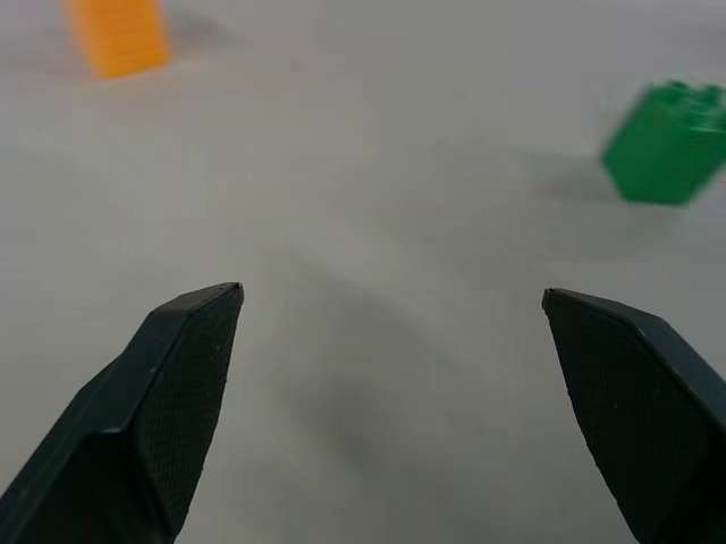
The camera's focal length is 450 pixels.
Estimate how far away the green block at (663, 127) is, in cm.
18.6
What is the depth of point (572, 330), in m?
0.089
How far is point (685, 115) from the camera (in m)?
0.172
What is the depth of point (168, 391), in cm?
6.4
